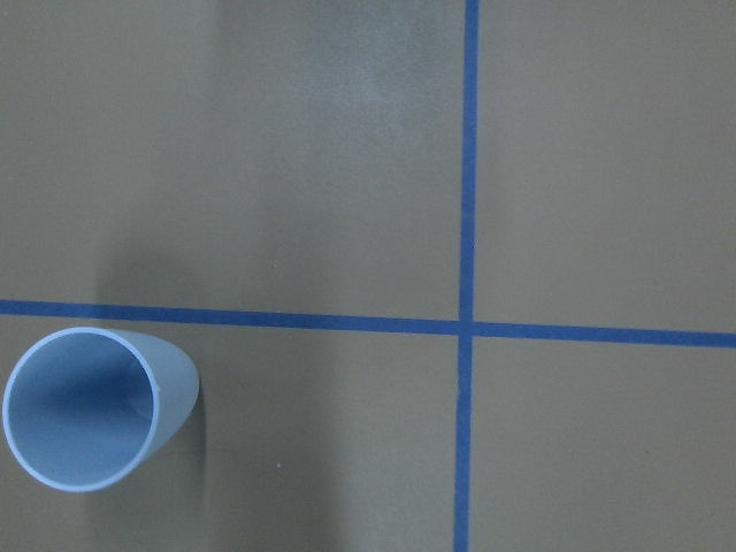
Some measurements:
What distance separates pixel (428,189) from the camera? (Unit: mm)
370

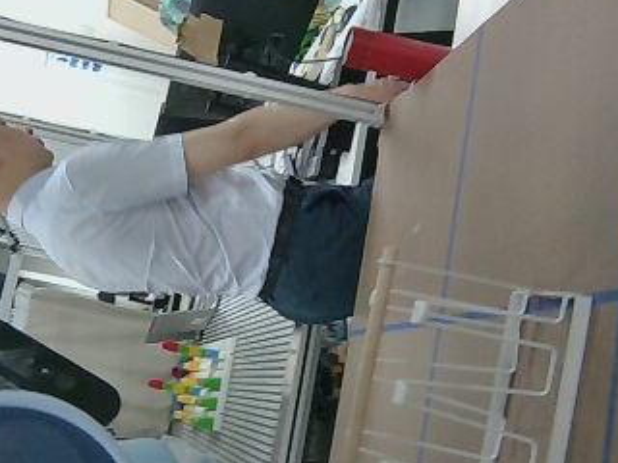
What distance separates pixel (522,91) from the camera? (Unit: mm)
946

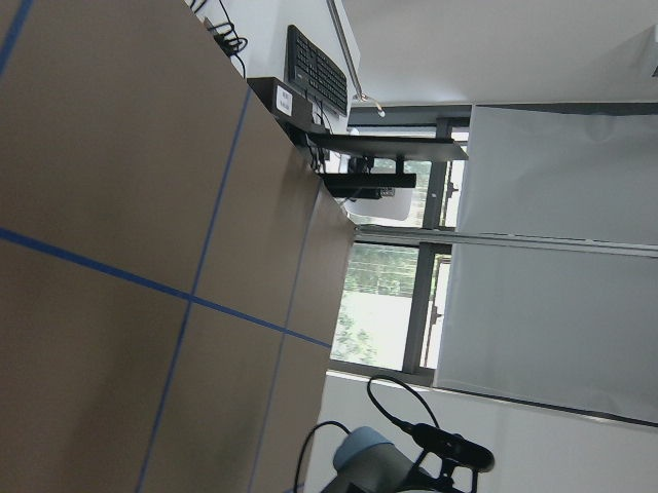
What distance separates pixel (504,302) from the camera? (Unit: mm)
2547

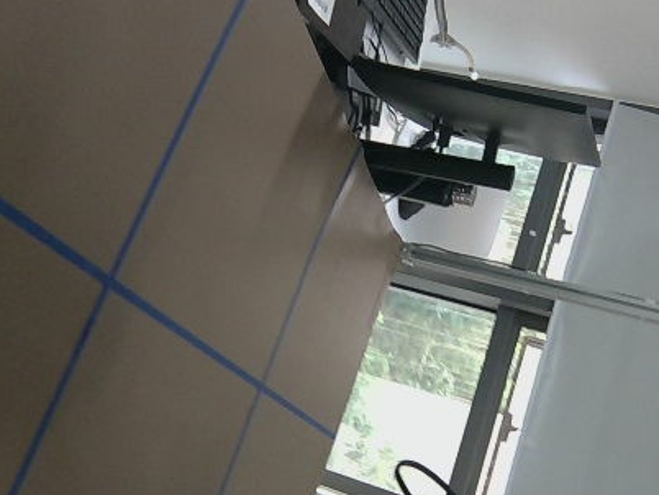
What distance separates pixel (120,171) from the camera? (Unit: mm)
698

